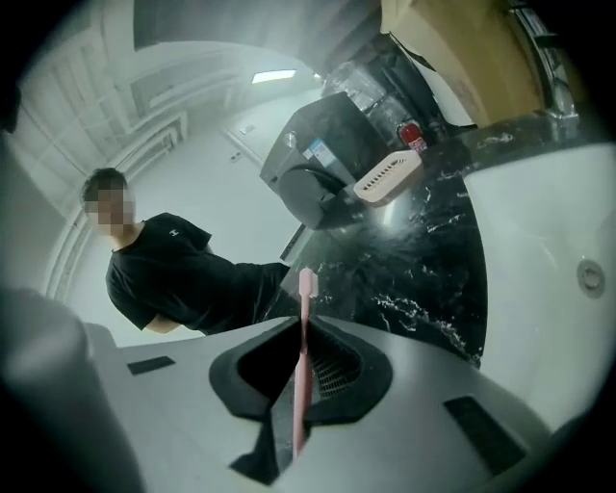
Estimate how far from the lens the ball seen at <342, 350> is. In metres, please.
Not in view
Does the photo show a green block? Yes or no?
No
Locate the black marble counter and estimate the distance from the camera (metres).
<423, 241>, 0.11 m
